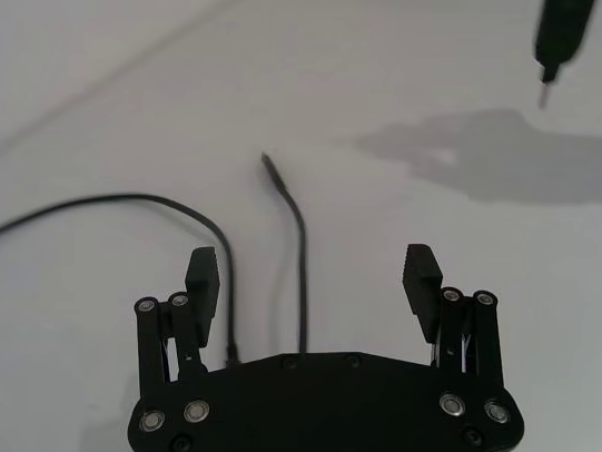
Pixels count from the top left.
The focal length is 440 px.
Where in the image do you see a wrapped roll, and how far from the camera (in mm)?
No wrapped roll visible
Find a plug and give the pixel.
274,172
